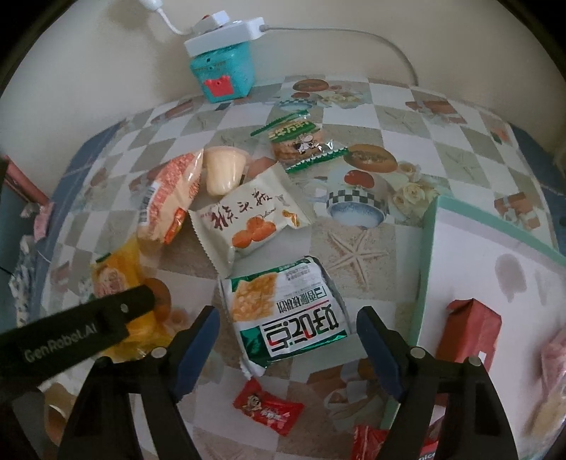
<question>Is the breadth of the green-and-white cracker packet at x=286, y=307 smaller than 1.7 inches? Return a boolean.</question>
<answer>False</answer>
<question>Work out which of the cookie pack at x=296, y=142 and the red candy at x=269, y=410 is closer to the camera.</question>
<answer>The red candy.</answer>
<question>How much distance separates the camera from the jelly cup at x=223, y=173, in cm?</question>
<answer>16.8 centimetres.</answer>
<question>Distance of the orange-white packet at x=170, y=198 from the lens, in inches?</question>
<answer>6.0 inches.</answer>
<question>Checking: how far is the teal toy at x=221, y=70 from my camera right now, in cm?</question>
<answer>21.4 centimetres.</answer>
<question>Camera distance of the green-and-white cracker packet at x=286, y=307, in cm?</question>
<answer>12.0 centimetres.</answer>
